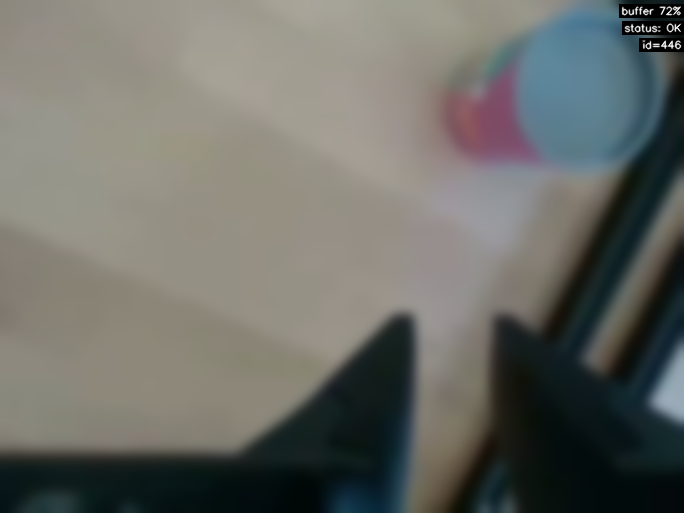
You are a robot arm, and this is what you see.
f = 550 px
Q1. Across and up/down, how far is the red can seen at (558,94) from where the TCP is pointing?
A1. right by 2.0 in, up by 1.4 in

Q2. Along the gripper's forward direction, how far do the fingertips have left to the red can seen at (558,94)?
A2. 5.0 in

